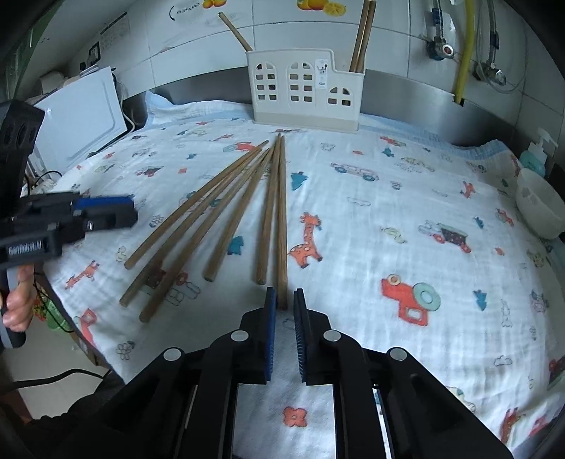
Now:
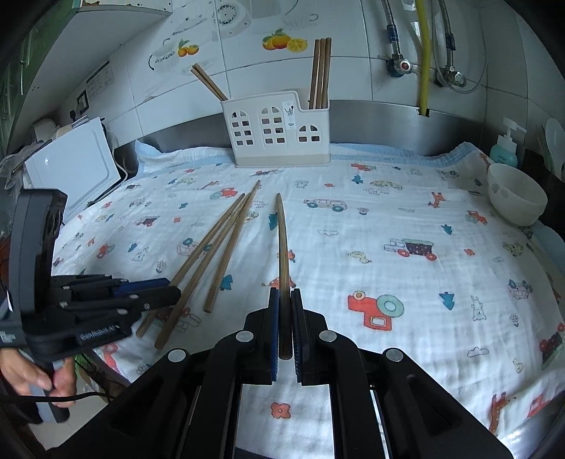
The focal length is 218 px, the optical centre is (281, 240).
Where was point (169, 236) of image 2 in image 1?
[171, 188]
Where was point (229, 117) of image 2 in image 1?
[254, 68]
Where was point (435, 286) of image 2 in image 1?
[469, 282]
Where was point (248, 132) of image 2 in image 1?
[272, 87]
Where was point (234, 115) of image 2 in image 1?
[259, 67]
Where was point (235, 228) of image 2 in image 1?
[250, 184]
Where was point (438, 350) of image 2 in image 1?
[469, 354]
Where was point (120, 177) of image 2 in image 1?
[127, 129]
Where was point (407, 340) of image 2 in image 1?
[442, 339]
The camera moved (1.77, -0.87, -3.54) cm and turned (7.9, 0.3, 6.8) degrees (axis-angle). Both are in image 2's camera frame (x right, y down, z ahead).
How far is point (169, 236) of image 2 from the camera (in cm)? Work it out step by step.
Same point in image 1: (171, 188)
Lens distortion: too large to triangulate
Depth by eye ~ 26.5 cm
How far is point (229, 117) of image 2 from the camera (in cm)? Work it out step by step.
Same point in image 1: (254, 68)
Lens distortion: too large to triangulate
Depth by eye ~ 34.9 cm
